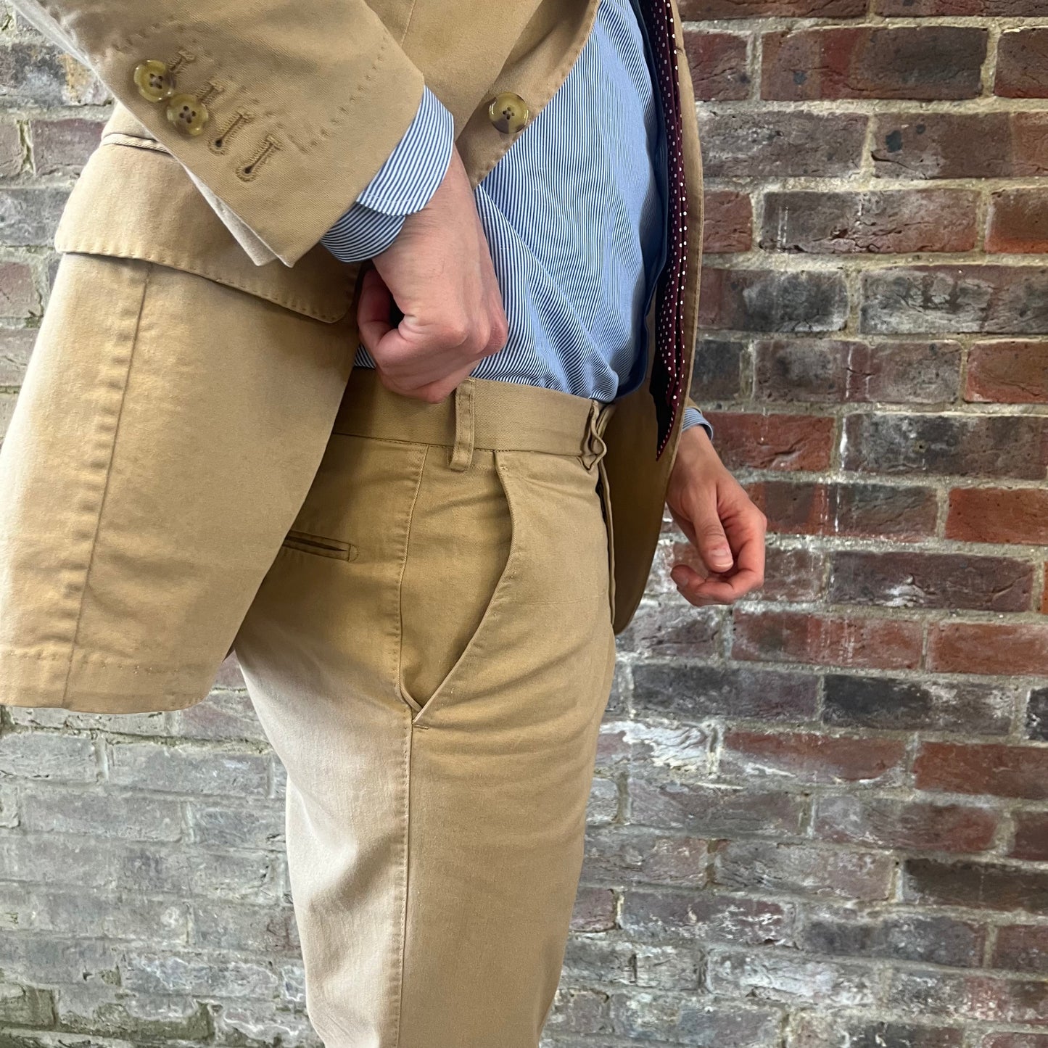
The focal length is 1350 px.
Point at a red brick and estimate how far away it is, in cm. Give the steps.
Location: (874, 63)
Edge pixels: (763, 65), (985, 56)
Size in the image = sqrt((985 - 763)**2 + (65 - 56)**2) = 222 px
Real size ~ 20.1 cm
Depth = focal length * real size / size in the image = 1350 * 20.1 / 222 = 122.2 cm
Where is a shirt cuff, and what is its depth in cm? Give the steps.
Location: (396, 186)
Edge pixels: (344, 261), (449, 112)
Size in the image = sqrt((449 - 344)**2 + (261 - 112)**2) = 182 px
Real size ~ 10.4 cm
Depth = focal length * real size / size in the image = 1350 * 10.4 / 182 = 77.1 cm
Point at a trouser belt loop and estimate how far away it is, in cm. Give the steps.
Location: (463, 424)
Edge pixels: (460, 471), (466, 378)
Size in the image = sqrt((466 - 460)**2 + (471 - 378)**2) = 93 px
Real size ~ 6.0 cm
Depth = focal length * real size / size in the image = 1350 * 6.0 / 93 = 87.1 cm
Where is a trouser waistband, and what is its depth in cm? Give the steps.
Location: (478, 417)
Edge pixels: (339, 407), (604, 428)
Size in the image = sqrt((604 - 339)**2 + (428 - 407)**2) = 266 px
Real size ~ 17.4 cm
Depth = focal length * real size / size in the image = 1350 * 17.4 / 266 = 88.3 cm
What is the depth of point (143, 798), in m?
1.542
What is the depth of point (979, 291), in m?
1.259
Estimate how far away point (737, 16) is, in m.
1.231
